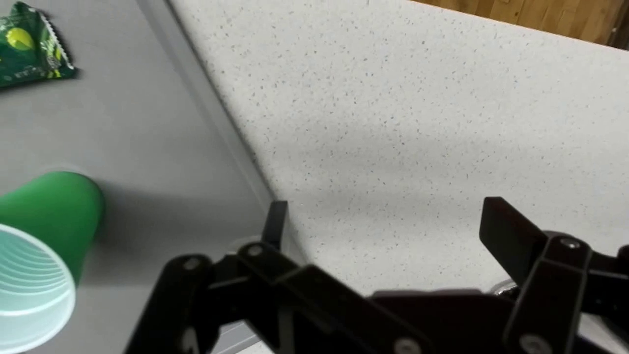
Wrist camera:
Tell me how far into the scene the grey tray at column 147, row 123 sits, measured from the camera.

Roughly 302 mm.

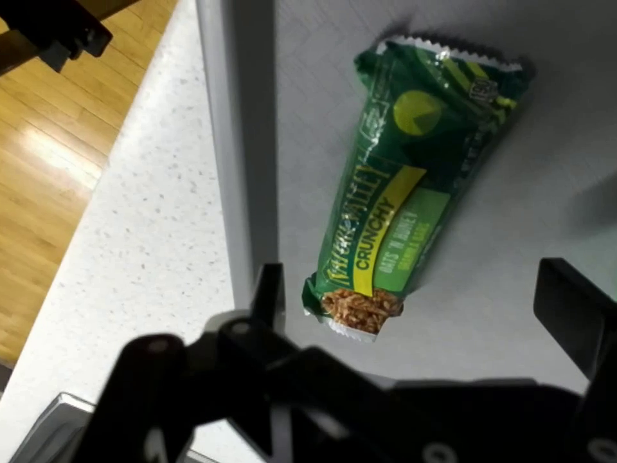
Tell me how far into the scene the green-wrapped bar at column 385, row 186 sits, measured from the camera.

Roughly 160 mm.

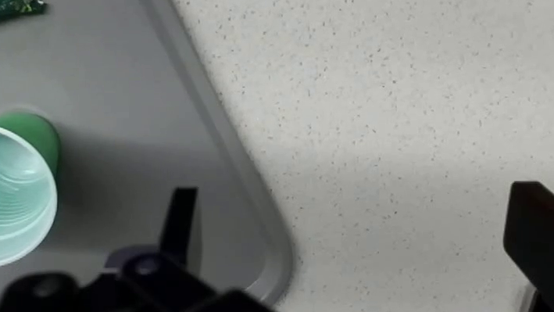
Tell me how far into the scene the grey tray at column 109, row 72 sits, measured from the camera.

Roughly 443 mm.

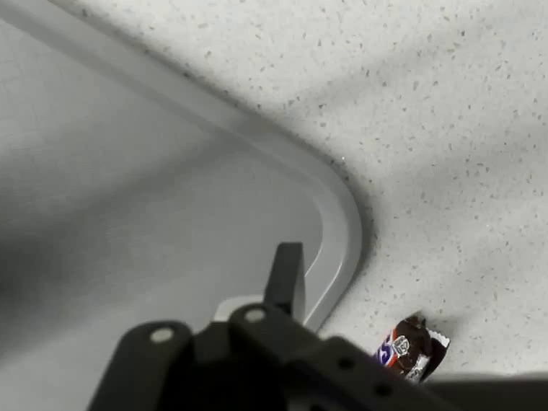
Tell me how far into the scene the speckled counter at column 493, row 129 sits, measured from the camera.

Roughly 295 mm.

